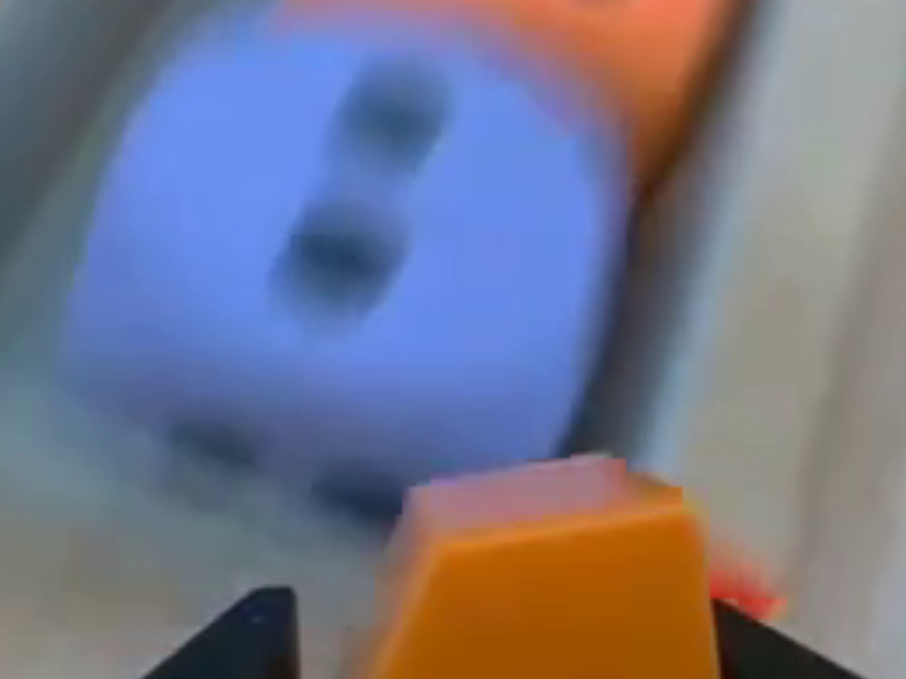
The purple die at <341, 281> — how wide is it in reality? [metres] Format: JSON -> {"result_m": 0.080}
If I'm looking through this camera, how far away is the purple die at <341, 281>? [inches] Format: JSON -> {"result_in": 6.6}
